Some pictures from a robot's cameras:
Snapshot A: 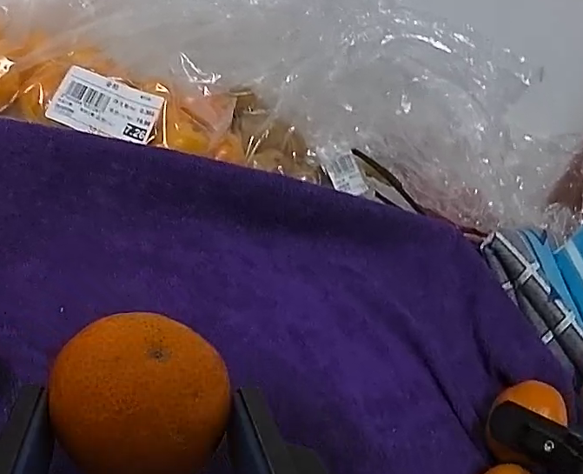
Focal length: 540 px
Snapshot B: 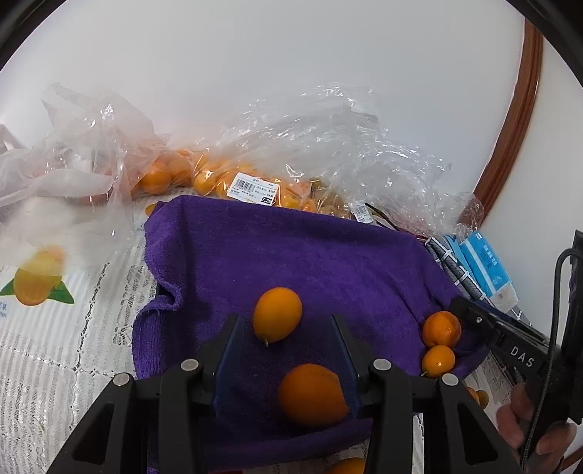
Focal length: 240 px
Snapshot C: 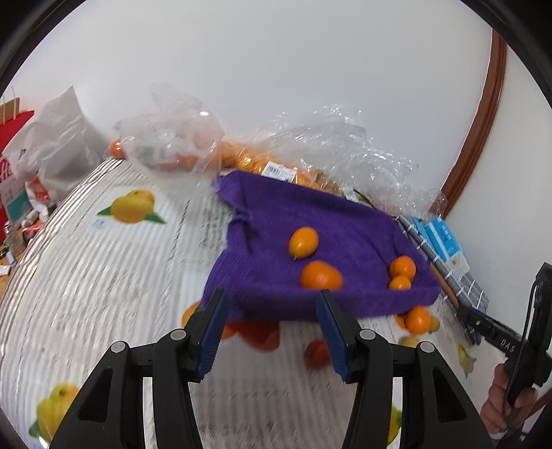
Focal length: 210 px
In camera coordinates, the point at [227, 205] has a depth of 28.7 cm.
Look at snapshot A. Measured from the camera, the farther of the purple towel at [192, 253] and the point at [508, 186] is the point at [508, 186].
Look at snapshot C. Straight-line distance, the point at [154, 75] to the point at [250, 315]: 48.0 cm.
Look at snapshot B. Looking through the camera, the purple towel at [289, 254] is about 24.2 cm away.
